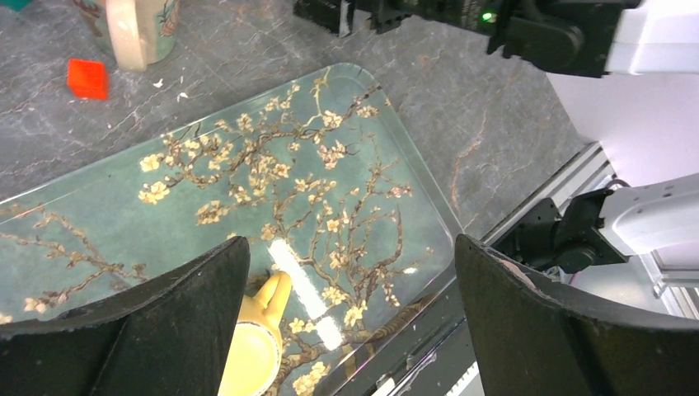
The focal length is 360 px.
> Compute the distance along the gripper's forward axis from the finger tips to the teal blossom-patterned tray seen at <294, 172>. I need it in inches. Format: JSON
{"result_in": 7.7}
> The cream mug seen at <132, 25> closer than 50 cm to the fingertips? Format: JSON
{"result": true}
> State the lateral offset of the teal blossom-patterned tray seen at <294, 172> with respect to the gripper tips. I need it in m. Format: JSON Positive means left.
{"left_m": 0.064}
